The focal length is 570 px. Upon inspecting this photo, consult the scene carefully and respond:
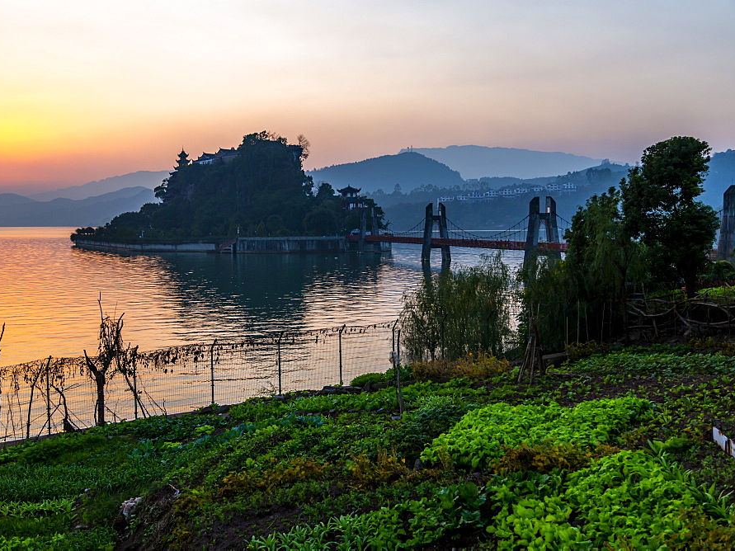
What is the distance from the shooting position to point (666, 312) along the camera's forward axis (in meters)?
19.4

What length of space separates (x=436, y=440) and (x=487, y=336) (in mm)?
14527

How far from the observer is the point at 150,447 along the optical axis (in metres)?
11.7

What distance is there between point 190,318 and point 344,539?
39.6 m

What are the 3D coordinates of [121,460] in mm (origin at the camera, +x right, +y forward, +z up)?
(-4916, 11326, -3705)

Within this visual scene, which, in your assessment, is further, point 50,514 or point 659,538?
point 50,514

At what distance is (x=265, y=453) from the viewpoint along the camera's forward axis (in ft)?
31.2

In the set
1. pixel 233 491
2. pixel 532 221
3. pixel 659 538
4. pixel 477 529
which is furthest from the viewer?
pixel 532 221

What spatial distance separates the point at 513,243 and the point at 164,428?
210 ft

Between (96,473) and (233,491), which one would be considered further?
(96,473)

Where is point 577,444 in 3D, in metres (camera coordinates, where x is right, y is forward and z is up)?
(2.83, 7.82, -2.28)

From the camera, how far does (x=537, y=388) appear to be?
42.6 feet

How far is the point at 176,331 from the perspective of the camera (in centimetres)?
3835

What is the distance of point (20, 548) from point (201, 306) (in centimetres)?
4459

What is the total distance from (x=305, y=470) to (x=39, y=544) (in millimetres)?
3573

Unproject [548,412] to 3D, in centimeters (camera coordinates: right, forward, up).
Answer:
(303, 972, -229)

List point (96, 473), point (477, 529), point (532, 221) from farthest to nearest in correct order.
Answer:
point (532, 221) → point (96, 473) → point (477, 529)

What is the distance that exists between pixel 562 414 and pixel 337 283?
60.8 m

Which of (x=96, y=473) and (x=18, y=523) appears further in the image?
(x=96, y=473)

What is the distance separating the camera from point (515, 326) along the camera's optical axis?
29.6m

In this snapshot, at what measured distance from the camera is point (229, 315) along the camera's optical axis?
4588cm

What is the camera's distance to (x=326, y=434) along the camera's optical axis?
10.3 meters

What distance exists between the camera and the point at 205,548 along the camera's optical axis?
22.0ft
